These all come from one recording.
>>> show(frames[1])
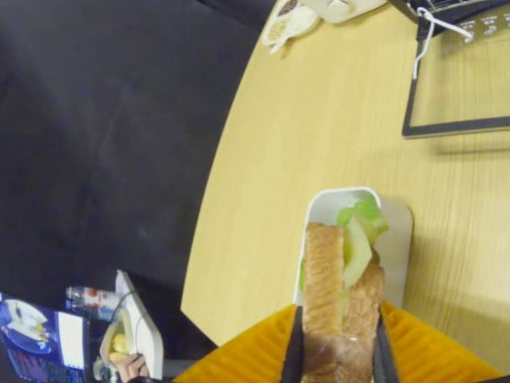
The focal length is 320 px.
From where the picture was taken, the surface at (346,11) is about 34.3 centimeters away.
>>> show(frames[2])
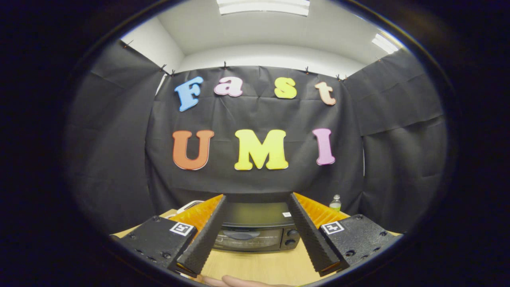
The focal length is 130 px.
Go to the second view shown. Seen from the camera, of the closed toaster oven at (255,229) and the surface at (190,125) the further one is the surface at (190,125).
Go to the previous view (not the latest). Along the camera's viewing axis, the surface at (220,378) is 8.1 centimeters out.
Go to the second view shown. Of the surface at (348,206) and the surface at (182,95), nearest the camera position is the surface at (348,206).
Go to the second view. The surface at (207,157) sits 81.1 centimeters from the camera.
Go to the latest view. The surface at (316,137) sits 85.6 centimeters from the camera.
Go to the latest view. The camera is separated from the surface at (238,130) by 88.1 centimeters.
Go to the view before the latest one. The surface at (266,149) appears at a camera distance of 46.3 centimeters.
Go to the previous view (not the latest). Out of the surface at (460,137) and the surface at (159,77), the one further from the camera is the surface at (159,77).
